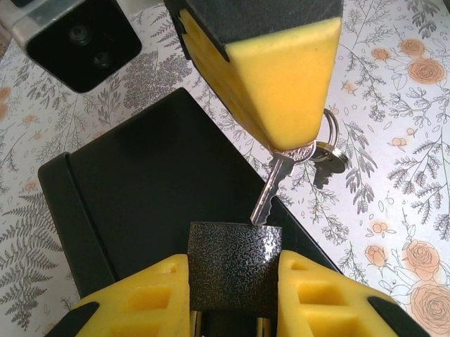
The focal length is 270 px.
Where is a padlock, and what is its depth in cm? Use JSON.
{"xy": [235, 270], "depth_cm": 8.7}
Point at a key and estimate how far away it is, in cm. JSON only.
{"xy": [271, 191], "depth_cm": 9.7}
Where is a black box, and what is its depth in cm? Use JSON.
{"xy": [140, 190], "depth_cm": 12.1}
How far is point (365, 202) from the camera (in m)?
0.273
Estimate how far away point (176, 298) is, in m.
0.065
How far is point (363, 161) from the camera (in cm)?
29.1
